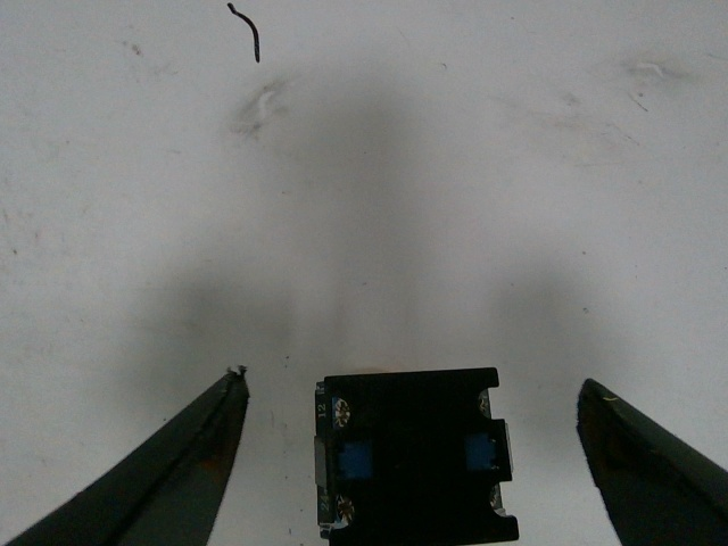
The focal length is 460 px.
Which lies at a shorter distance from the camera: the spot at (42, 382) or the spot at (681, 60)?
A: the spot at (681, 60) B: the spot at (42, 382)

B

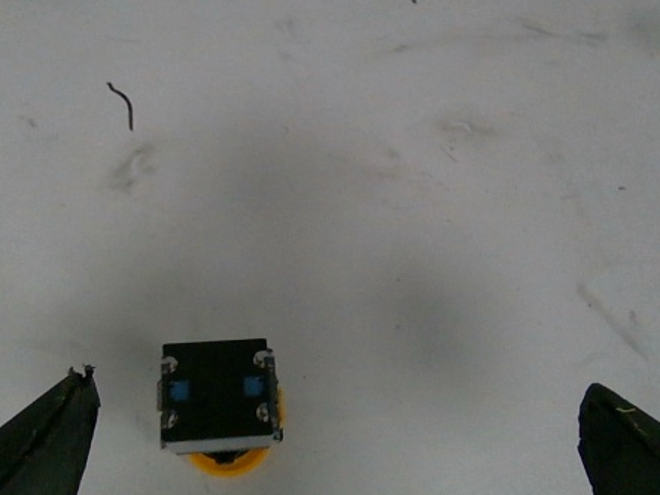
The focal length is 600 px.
Which lies at a shorter distance from the camera: the spot at (349, 128) or the spot at (54, 421)?
A: the spot at (54, 421) B: the spot at (349, 128)

A

